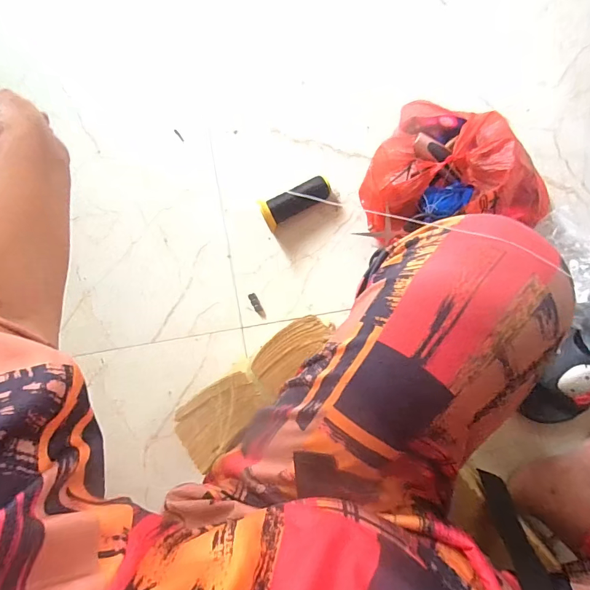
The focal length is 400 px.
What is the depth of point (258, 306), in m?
0.713
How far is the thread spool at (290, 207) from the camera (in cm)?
68.0
